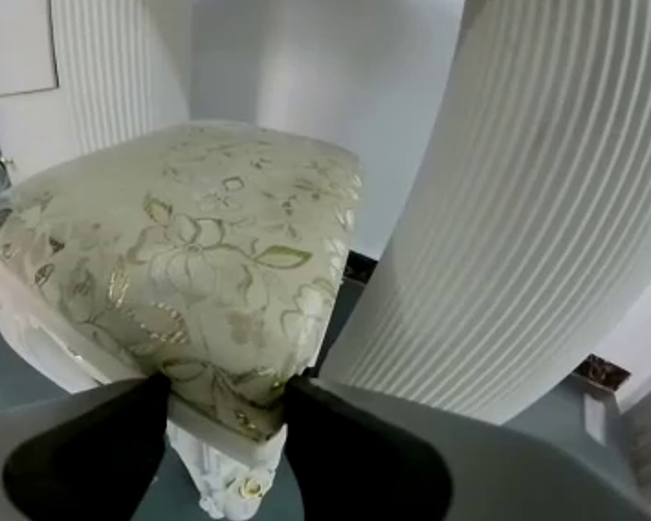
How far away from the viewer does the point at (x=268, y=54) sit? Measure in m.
Looks like 0.503 m.
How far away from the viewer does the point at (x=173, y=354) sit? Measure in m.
Looks like 0.088 m.
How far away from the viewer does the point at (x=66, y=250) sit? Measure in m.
Looks like 0.088 m.
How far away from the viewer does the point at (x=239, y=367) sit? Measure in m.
Looks like 0.093 m.
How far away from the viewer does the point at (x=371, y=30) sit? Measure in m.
Looks like 0.457 m.
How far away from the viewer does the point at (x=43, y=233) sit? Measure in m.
Looks like 0.087 m.
